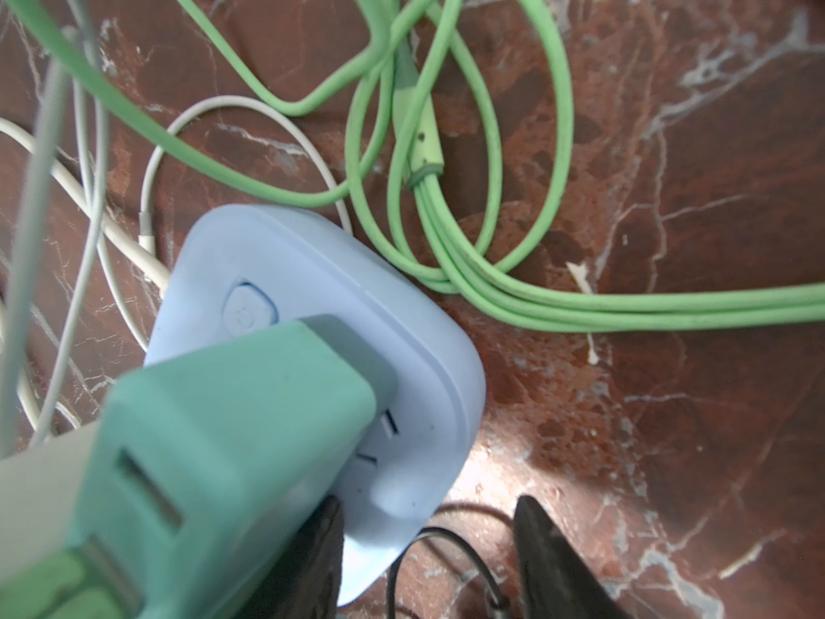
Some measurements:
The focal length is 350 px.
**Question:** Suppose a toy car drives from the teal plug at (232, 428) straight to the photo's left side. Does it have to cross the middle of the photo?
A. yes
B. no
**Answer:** B.

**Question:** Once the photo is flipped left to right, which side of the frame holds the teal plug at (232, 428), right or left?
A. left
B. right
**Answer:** B.

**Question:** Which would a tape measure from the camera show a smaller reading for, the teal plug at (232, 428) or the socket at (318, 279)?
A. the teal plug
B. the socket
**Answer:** A.

